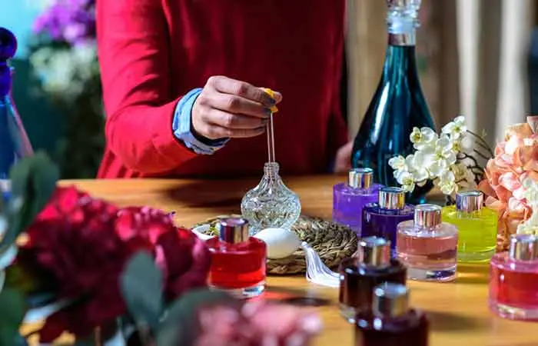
Depth to the woven straw mat, please.
Answer:
Somewhere near 1.83 meters.
Distance, the yellow perfume bottle @ 473,227 to the round glass bottle @ 428,245?
Answer:
Looks like 0.10 meters.
Quick check: how far is the point at 135,80 from the point at 277,8?
Answer:
I get 0.29 meters.
Distance from the purple perfume bottle @ 386,215 to the woven straw mat @ 315,236?
Answer:
I get 0.11 meters.
Please report the distance between the lens and the point at 277,8.
Answer:
Depth: 2.31 meters.
